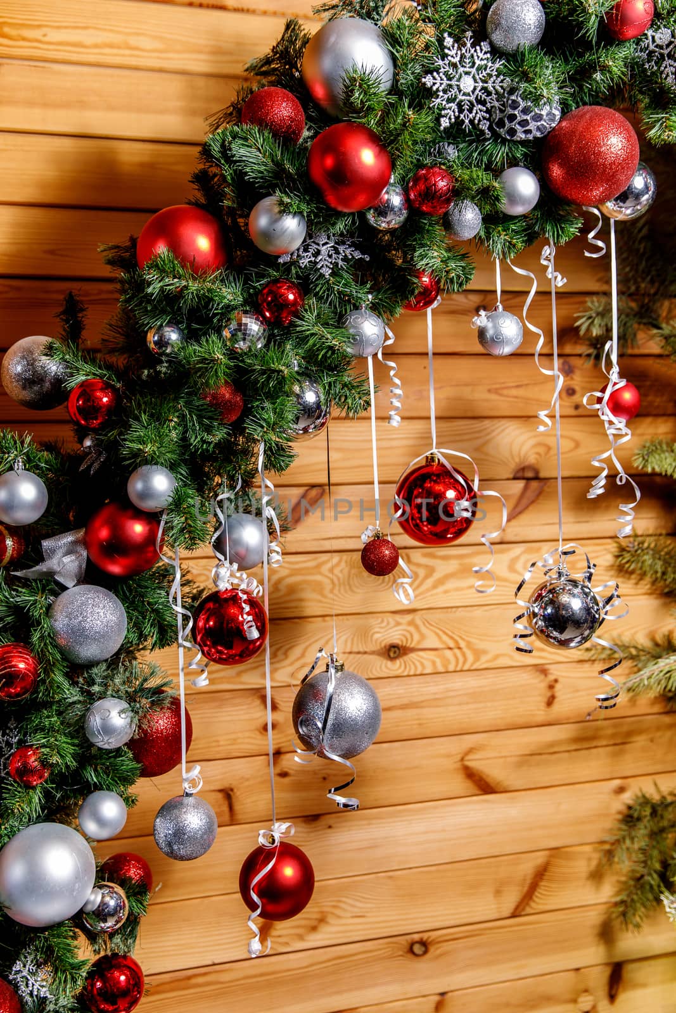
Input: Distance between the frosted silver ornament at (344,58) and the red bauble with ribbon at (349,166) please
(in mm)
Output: 121
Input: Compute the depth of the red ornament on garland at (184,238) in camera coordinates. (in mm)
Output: 1007
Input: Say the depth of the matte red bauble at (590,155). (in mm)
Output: 1076
